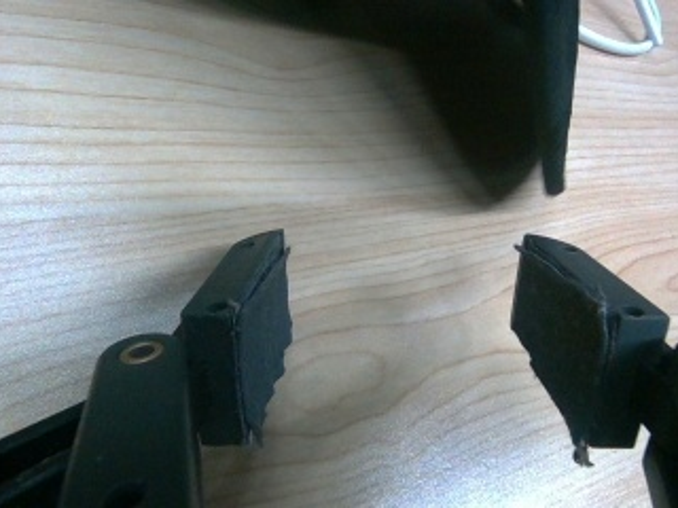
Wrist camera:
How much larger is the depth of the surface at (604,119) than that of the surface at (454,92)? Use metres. 0.028
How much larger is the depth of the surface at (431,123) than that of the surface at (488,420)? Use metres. 0.037
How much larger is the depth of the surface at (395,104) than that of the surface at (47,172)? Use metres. 0.050
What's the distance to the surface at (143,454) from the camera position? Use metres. 0.051
